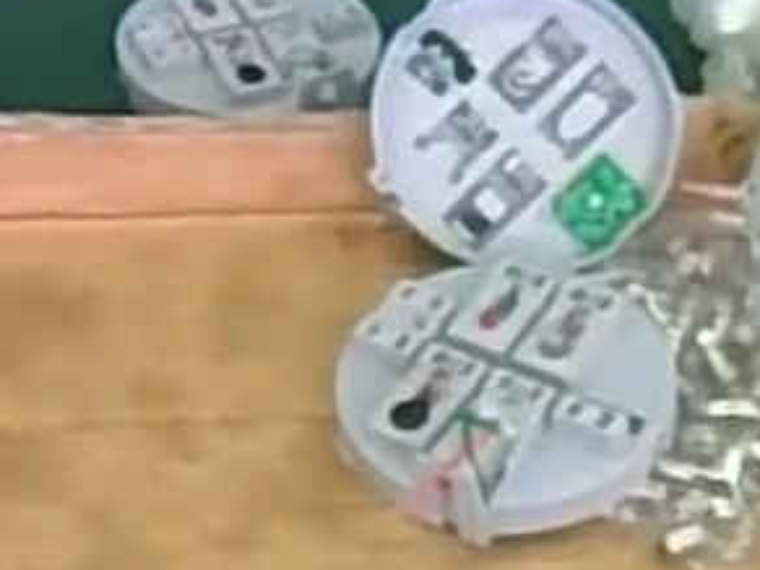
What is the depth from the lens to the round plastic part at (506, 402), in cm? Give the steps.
Opposite edges: (333, 402), (678, 402)
Real size across the line of sight ≈ 10.7 cm
Size in the image = 678 − 333 = 345 px
Focal length ≈ 1900 px
Distance = focal length × real size ÷ size in the image = 1900 × 10.7 ÷ 345 = 58.9 cm
